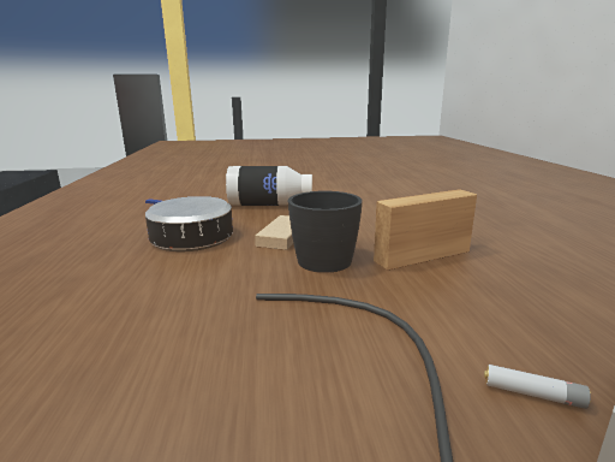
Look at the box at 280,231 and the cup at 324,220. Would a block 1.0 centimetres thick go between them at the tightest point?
yes
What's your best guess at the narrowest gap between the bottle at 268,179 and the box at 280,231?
roughly 6.4 centimetres
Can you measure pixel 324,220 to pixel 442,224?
roughly 11.1 centimetres
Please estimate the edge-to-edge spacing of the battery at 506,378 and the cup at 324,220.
roughly 14.6 centimetres
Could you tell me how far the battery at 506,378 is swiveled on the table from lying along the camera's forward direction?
roughly 68°
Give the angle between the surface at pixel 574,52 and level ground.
roughly 90°
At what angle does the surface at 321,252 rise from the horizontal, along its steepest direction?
roughly 81°
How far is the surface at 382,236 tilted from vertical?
roughly 0°
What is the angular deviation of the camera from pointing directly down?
roughly 70°
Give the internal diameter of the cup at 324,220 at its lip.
roughly 5.7 centimetres
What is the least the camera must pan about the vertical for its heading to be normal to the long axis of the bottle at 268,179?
roughly 1°
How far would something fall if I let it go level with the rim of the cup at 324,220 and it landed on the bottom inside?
roughly 5.0 centimetres
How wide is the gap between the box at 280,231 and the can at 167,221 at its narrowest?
roughly 3.3 centimetres
